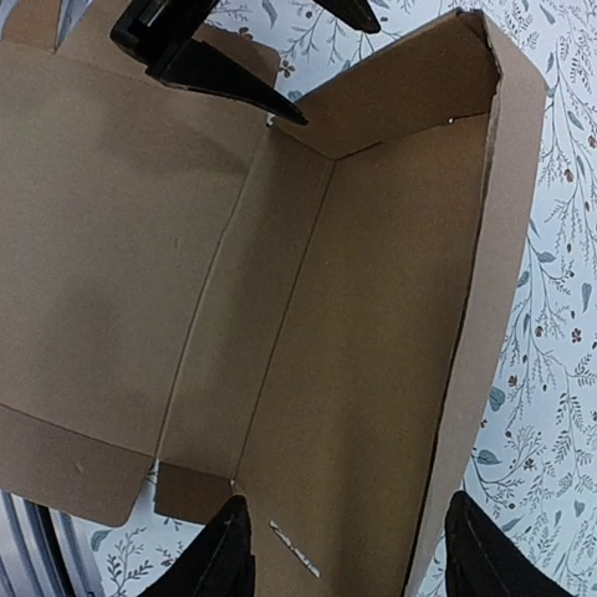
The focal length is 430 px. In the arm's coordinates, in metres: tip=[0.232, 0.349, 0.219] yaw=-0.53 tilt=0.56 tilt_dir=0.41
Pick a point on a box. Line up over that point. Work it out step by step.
Box: pixel (254, 305)
Spot straight below the gripper: (244, 376)
Gap right in the image ≈ 0.008 m
Gap up in the image ≈ 0.049 m
Image right, in the arm's axes = (cos(yaw), sin(yaw)) = (cos(-0.53), sin(-0.53)) = (0.863, -0.506)
Image up, in the arm's axes = (-sin(yaw), cos(yaw)) = (0.506, 0.863)
Move = gap right × image right + gap up × image up = 0.008 × (0.863, -0.506) + 0.049 × (0.506, 0.863) = (0.032, 0.038) m
Goal = tip + move = (0.232, 0.349) + (0.032, 0.038) = (0.264, 0.387) m
Length of the move = √(0.032² + 0.038²) = 0.050 m
Lined up to begin with (within 0.02 m)? 0.050 ≥ 0.02, so no
